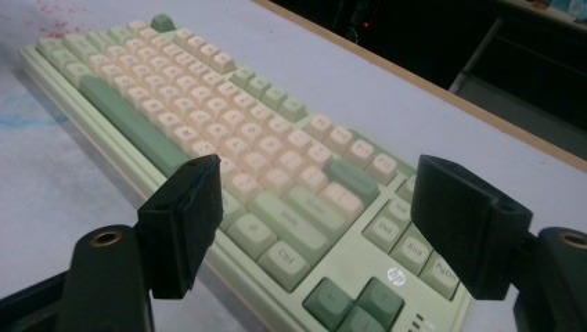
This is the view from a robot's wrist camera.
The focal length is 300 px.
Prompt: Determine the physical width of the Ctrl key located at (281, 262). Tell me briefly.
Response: The Ctrl key located at (281, 262) has a width of 0.021 m.

